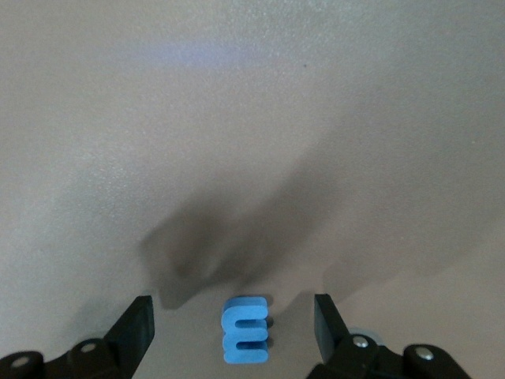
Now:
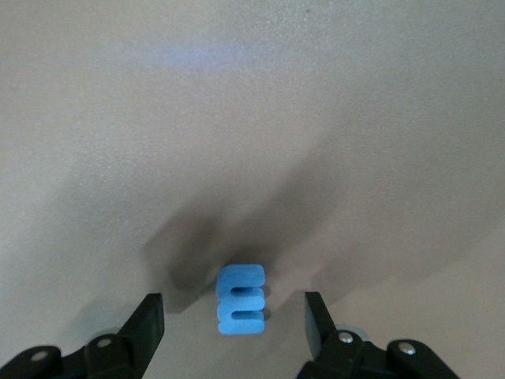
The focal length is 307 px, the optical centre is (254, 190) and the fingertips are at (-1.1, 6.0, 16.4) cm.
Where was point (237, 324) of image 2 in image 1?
[241, 354]
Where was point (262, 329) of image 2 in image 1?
[266, 357]
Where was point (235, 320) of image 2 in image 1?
[240, 351]
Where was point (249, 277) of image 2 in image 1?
[253, 310]
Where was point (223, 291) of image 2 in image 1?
[229, 323]
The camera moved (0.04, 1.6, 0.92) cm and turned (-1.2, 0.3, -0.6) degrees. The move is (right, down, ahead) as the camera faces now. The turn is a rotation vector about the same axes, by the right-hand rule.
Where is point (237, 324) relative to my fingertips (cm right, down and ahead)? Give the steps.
In image 1: (241, 354)
Lens distortion: small
With the camera's turn undone = (241, 354) rotated by (1.2, -0.3, 0.6) degrees = (238, 346)
Parallax in y = 346 − 324 = 22 px
Pixels from centre = 346 − 190 = 156 px
Depth = (focal length × move down − pixels from centre × move ahead) / parallax = (307 × 1.6 − 156 × 0.92) / 22 = (491.2 − 143.52) / 22 = 347.68 / 22 = 15.8 cm
Right of the camera = (x − centre x) × depth / focal length = (237 − 254) × 15.8 / 307 = -0.9 cm
Down from the camera = (y − centre y) × depth / focal length = (324 − 190) × 15.8 / 307 = 6.9 cm
From the fingertips = (right, down, depth) − fingertips = (-0.9, 6.9, 15.8) − (-1.1, 6.0, 16.4) = (0.2, 0.9, -0.6) cm
If I closed now, would that point be between the fingertips? yes
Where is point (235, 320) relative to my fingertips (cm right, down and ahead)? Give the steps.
In image 1: (240, 351)
Lens distortion: small
With the camera's turn undone = (240, 351) rotated by (1.2, -0.3, 0.6) degrees = (237, 343)
Parallax in y = 343 − 320 = 23 px
Pixels from centre = 343 − 190 = 153 px
Depth = (focal length × move down − pixels from centre × move ahead) / parallax = (307 × 1.6 − 153 × 0.92) / 23 = (491.2 − 140.76) / 23 = 350.44 / 23 = 15.2 cm
Right of the camera = (x − centre x) × depth / focal length = (235 − 254) × 15.2 / 307 = -0.9 cm
Down from the camera = (y − centre y) × depth / focal length = (320 − 190) × 15.2 / 307 = 6.4 cm
From the fingertips = (right, down, depth) − fingertips = (-0.9, 6.4, 15.2) − (-1.1, 6.0, 16.4) = (0.2, 0.4, -1.2) cm
If I closed now, would that point be between the fingertips? yes
